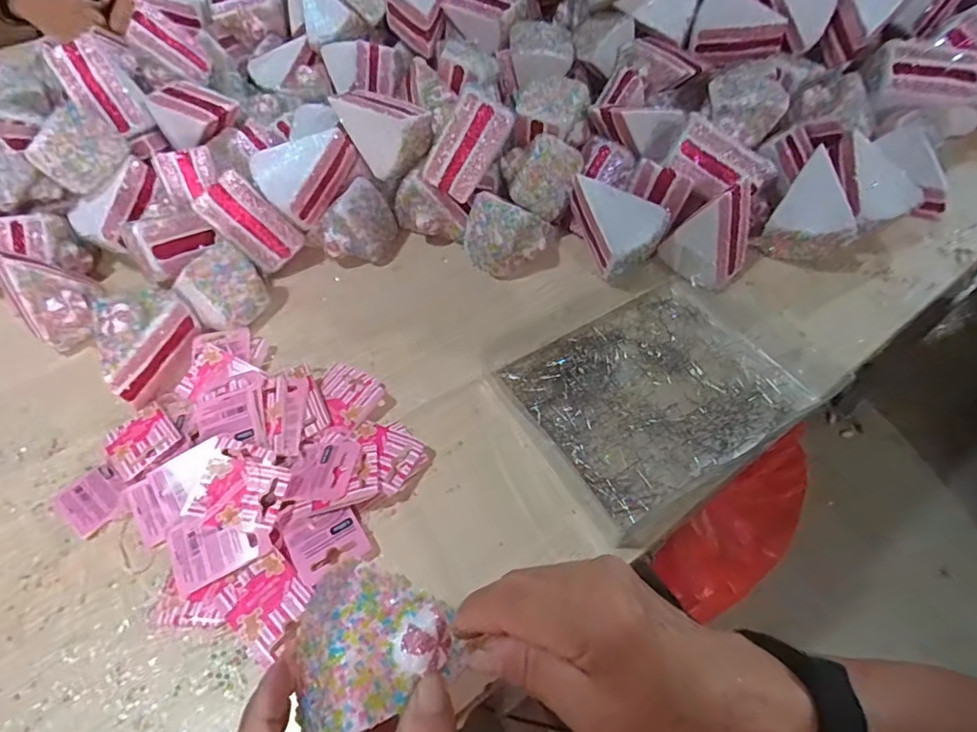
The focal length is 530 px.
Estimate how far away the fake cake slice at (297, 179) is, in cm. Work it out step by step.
Edge pixels: (339, 127), (271, 203)
Real size ≈ 9.5 cm
Apparent size = √((339 - 271)² + (203 - 127)²) = 102 px
Distance from the camera = focal length · real size / apparent size = 530 · 9.5 / 102 = 49.4 cm
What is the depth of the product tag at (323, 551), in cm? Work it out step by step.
Edge pixels: (290, 560), (361, 524)
Real size ≈ 5.3 cm
Apparent size = √((361 - 290)² + (560 - 524)²) = 80 px
Distance from the camera = focal length · real size / apparent size = 530 · 5.3 / 80 = 35.1 cm
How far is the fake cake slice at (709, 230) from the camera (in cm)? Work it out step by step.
Edge pixels: (669, 267), (750, 186)
Real size ≈ 9.9 cm
Apparent size = √((750 - 669)² + (267 - 186)²) = 115 px
Distance from the camera = focal length · real size / apparent size = 530 · 9.9 / 115 = 45.6 cm
